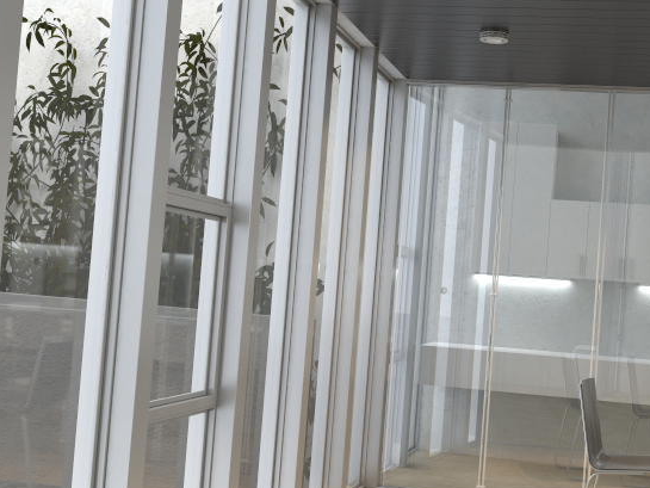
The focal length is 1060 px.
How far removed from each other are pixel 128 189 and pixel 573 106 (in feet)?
13.1

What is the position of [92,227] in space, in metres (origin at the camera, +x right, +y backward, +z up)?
(-0.72, -3.35, 0.05)

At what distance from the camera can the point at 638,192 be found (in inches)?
259

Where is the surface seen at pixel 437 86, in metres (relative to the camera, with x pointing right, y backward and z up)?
(0.74, -6.98, 1.04)

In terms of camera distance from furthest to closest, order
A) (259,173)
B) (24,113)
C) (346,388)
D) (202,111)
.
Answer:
(346,388)
(259,173)
(202,111)
(24,113)

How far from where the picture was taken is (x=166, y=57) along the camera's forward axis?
350 cm

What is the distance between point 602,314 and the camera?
6.61 metres

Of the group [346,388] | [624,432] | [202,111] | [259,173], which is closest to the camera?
[202,111]

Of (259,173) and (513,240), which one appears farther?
(513,240)

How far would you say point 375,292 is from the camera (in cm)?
698

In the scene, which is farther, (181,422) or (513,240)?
(513,240)

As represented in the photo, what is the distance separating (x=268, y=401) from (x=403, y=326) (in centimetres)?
206

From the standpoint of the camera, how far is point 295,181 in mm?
5227

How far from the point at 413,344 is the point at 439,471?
2.76ft

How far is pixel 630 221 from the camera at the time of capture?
6586 millimetres

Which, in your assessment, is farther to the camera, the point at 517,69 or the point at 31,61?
the point at 517,69

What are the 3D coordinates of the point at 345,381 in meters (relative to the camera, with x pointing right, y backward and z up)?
(0.12, -6.07, -0.79)

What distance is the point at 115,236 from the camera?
3479 mm

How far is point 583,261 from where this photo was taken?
21.8 ft

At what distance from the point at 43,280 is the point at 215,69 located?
140cm

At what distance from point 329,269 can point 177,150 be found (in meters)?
2.17

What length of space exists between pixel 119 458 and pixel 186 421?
71 centimetres

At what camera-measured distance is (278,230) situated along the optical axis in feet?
16.6
